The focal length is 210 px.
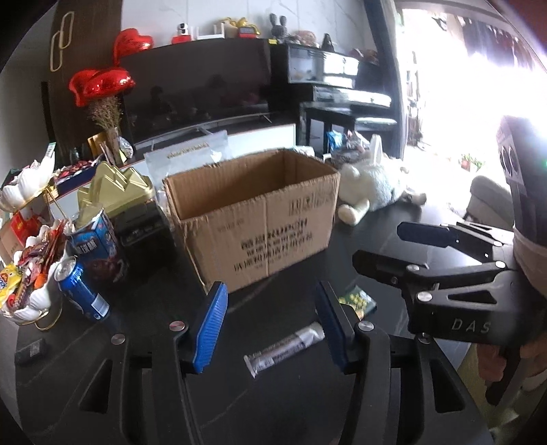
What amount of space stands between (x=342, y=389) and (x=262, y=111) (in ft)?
6.136

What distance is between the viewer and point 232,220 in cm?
23.4

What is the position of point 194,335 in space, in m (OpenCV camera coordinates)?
(-0.031, 0.042, 0.074)

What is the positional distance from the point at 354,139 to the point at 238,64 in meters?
1.298

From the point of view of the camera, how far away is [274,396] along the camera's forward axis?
0.192 meters

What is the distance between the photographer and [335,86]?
130.0 cm

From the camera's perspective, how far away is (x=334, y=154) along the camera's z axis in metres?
0.618

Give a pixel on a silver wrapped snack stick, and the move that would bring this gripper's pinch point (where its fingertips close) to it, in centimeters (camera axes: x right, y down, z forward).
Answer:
(284, 346), offset (1.7, 10.4, 10.0)

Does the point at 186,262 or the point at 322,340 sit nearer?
the point at 322,340

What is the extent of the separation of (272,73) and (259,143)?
704 millimetres

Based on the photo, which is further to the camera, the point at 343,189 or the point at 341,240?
the point at 343,189

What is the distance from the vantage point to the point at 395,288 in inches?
11.77

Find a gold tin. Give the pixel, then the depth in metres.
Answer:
(116,188), 0.353 metres

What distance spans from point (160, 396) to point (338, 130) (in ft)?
6.694

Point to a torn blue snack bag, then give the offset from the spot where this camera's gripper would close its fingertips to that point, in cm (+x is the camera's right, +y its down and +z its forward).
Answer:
[97, 240], offset (-28.8, -2.3, 13.3)

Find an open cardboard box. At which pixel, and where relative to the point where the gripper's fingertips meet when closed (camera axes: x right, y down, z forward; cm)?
(253, 219), offset (-2.0, -5.0, 11.9)

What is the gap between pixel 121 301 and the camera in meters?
0.290

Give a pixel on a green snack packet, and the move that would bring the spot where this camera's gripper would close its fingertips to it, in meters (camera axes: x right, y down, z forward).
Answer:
(357, 301), offset (0.124, 0.063, 0.140)

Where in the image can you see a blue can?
(82, 291)

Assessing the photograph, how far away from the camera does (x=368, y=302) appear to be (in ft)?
0.887

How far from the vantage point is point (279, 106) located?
1612 mm

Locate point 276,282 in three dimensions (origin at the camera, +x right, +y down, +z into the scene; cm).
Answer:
(0.9, 7.9, 32.9)
